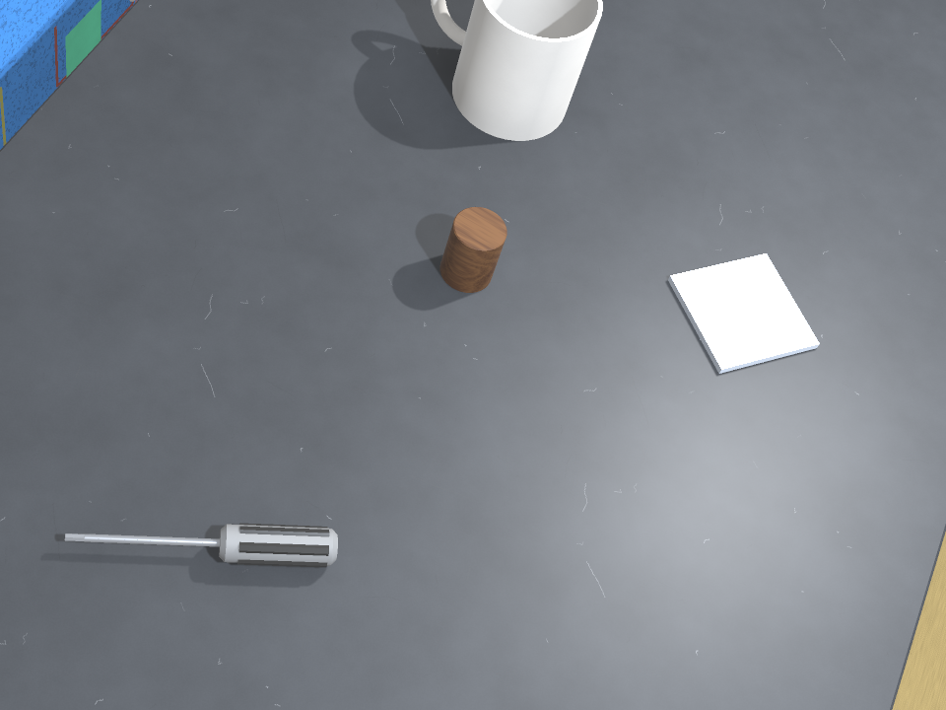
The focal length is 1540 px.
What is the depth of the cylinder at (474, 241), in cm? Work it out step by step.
Real span ≈ 5.4 cm
Edge pixels: (459, 290), (486, 208)
Apparent span = sqrt((486 - 459)^2 + (290 - 208)^2) = 86 px
Depth = focal length * real span / apparent span = 1540 * 5.4 / 86 = 96.7 cm
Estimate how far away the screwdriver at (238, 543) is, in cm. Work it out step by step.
Real span ≈ 14.2 cm
Edge pixels: (65, 537), (337, 547)
Apparent span = sqrt((337 - 65)^2 + (547 - 537)^2) = 272 px
Depth = focal length * real span / apparent span = 1540 * 14.2 / 272 = 80.4 cm
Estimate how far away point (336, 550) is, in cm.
82.7
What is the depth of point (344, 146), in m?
1.006
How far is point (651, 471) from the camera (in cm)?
91.6
